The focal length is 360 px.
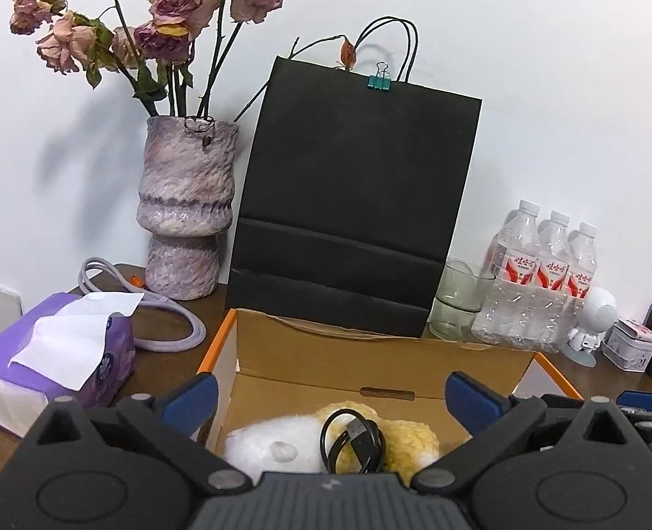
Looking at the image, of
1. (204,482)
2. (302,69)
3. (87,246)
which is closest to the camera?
(204,482)

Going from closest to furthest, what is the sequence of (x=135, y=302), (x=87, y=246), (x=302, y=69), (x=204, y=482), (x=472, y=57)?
(x=204, y=482), (x=135, y=302), (x=302, y=69), (x=472, y=57), (x=87, y=246)

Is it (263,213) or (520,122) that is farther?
(520,122)

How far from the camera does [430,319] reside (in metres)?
0.521

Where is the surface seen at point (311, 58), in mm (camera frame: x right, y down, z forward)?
(-21, -287, 437)

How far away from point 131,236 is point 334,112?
40.1cm

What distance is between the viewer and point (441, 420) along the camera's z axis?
321 mm

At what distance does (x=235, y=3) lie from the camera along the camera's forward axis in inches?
11.42

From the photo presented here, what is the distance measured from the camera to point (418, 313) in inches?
17.09

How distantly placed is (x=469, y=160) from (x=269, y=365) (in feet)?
1.022

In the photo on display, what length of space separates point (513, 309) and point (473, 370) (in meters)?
0.212

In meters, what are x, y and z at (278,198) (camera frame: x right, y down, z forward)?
(-0.055, -0.078, 0.412)

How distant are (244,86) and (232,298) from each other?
306 millimetres

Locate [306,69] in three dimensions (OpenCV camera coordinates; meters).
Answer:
(-0.023, -0.230, 0.375)

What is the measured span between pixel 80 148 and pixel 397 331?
618 mm

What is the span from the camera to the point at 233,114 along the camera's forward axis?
18.98 inches

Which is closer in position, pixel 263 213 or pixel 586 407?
pixel 586 407

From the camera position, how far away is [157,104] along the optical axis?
41.4cm

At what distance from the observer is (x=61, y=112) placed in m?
0.491

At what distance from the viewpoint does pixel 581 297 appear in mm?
477

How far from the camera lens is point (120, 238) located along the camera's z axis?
21.84 inches

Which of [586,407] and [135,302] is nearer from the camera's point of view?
[586,407]

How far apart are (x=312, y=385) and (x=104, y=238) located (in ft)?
1.555
